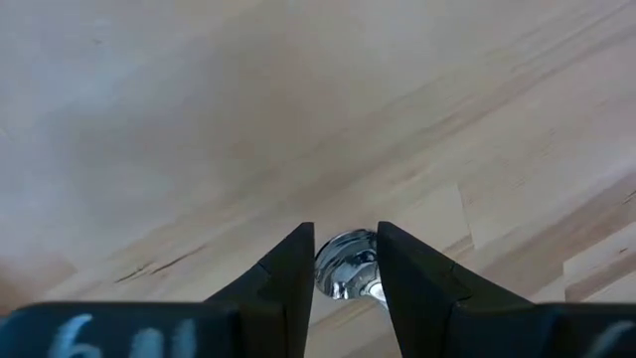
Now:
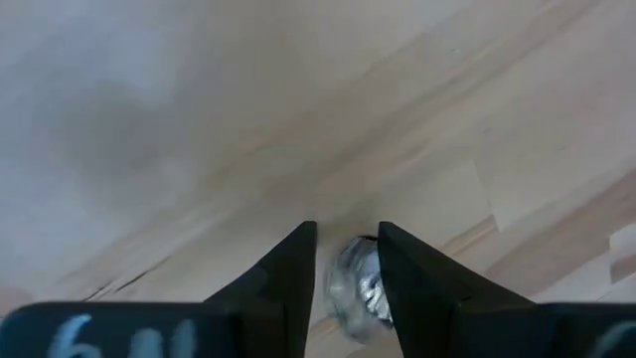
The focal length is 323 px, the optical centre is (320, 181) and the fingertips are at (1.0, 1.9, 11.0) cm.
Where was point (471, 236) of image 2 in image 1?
[453, 251]
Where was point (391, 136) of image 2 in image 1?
[390, 164]
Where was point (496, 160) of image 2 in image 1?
[474, 189]
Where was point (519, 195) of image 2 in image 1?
[491, 220]
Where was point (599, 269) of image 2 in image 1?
[556, 293]
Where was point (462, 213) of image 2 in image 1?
[446, 230]
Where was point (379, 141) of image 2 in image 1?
[381, 167]
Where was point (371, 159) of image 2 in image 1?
[373, 181]
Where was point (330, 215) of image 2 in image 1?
[334, 223]
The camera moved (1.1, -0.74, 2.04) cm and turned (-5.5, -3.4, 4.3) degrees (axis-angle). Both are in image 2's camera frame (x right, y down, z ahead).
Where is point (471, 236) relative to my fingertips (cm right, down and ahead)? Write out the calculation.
Match in image 1: (453, 251)
Lens distortion: small
With the camera's turn undone = (453, 251) rotated by (5.5, 3.4, -4.3) degrees = (478, 210)
Shift in y = 210 − 236 = -26 px
Pixels from centre = 210 − 181 = 29 px
Depth = (focal length × move down − pixels from centre × move ahead) / shift = (323 × (-0.74) − 29 × 2.04) / (-26) = (-239.02 − 59.16) / (-26) = -298.18 / (-26) = 11.5 cm
Right of the camera = (x − centre x) × depth / focal length = (471 − 320) × 11.5 / 323 = 5.4 cm
Down from the camera = (y − centre y) × depth / focal length = (236 − 181) × 11.5 / 323 = 2.0 cm
From the fingertips = (right, down, depth) − fingertips = (5.4, 2.0, 11.5) − (1.0, 1.9, 11.0) = (4.4, 0.1, 0.5) cm
Is that point where the fingertips would close? maybe
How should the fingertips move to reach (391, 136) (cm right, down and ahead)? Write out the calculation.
Match in image 1: (390, 164)
Lens distortion: small
With the camera's turn undone = (390, 164) rotated by (5.5, 3.4, -4.3) degrees = (409, 126)
Shift in x = 409 − 391 = 18 px
Pixels from centre = 409 − 320 = 89 px
Depth = (focal length × move right − pixels from centre × move ahead) / shift = (323 × 1.1 − 89 × 2.04) / 18 = (355.3 − 181.56) / 18 = 173.74 / 18 = 9.7 cm
Right of the camera = (x − centre x) × depth / focal length = (391 − 320) × 9.7 / 323 = 2.1 cm
Down from the camera = (y − centre y) × depth / focal length = (136 − 181) × 9.7 / 323 = -1.4 cm
From the fingertips = (right, down, depth) − fingertips = (2.1, -1.4, 9.7) − (1.0, 1.9, 11.0) = (1.1, -3.3, -1.3) cm
Is that point where the fingertips would close? no
